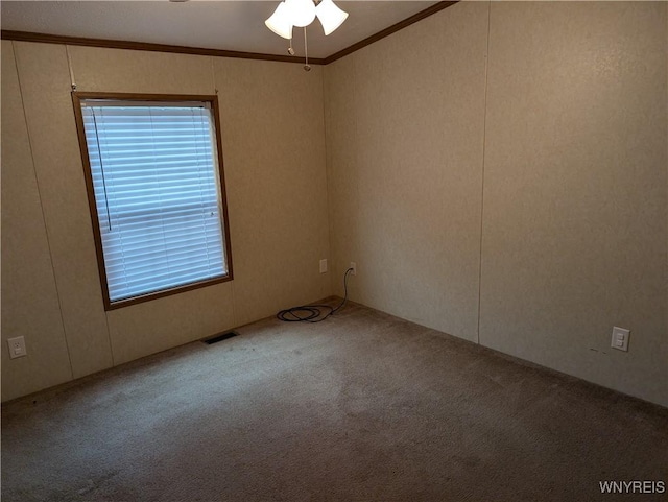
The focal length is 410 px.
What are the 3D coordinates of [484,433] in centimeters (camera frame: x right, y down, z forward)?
(77, 93, 208)

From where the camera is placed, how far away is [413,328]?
336 centimetres

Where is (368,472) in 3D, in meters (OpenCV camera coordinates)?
(0.16, 1.01, 1.87)

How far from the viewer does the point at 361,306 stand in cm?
392

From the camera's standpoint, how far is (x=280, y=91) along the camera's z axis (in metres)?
3.52

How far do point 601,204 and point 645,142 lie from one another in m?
0.36

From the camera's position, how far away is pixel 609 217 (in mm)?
2219

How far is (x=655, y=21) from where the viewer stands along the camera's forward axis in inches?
76.0

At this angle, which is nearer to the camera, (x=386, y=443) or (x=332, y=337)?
(x=386, y=443)

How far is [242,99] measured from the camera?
10.9 ft

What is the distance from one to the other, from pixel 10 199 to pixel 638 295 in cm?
362

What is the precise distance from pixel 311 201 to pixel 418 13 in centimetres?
178

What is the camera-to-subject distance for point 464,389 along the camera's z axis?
8.11 feet

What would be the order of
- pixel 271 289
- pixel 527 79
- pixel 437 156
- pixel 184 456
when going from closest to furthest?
pixel 184 456, pixel 527 79, pixel 437 156, pixel 271 289

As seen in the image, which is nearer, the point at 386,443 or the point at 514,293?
the point at 386,443

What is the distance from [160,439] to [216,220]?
1748 millimetres

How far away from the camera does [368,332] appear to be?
11.0 ft

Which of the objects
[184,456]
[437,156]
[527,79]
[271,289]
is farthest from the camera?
[271,289]

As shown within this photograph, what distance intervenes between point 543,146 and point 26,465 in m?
3.24

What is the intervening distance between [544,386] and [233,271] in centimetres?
244

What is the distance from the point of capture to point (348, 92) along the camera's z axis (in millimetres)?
3580

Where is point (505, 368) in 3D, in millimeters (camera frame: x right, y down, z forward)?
(1121, 770, 2670)

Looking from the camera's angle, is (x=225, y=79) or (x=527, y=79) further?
(x=225, y=79)
